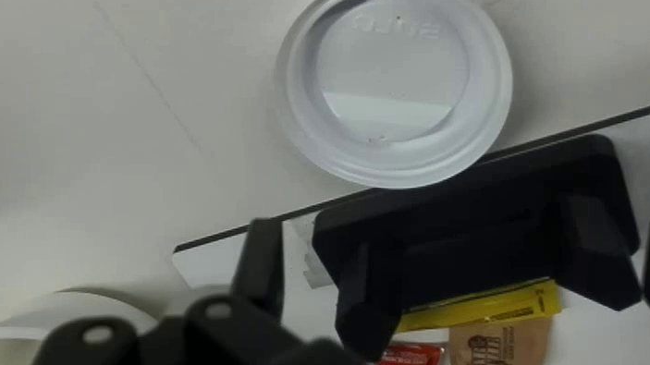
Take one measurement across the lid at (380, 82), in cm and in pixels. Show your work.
Actual size ≈ 9.1 cm
Endpoints: (277, 82), (512, 82)
Size in pixels = 512 − 277 = 235 px
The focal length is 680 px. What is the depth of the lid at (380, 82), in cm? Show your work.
Depth = focal length × actual size / size in pixels = 680 × 9.1 / 235 = 26.3 cm
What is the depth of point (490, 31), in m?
0.246
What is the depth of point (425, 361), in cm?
35.4
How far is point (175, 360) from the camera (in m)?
0.112
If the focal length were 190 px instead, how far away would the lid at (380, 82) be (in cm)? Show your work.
Depth = focal length × actual size / size in pixels = 190 × 9.1 / 235 = 7.4 cm
